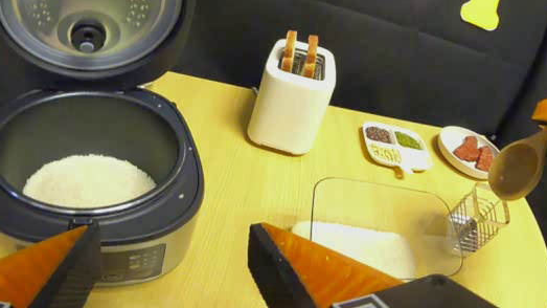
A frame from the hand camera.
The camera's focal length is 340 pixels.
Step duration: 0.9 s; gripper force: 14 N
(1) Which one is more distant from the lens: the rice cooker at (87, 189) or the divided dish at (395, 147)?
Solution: the divided dish
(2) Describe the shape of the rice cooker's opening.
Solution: The rice cooker's opening is round.
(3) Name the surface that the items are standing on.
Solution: A light wooden tabletop.
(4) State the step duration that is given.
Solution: 0.9 s
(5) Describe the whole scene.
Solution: An open rice cooker with white rice inside stands on the left, and a white toaster holding two slices of bread is near the back. To the right are a clear container, a small divided dish, a white plate with reddish-brown pieces of food and a wire basket. Orange and black gripper parts show along the bottom edge.
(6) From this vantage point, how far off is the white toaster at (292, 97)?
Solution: about 0.524 m
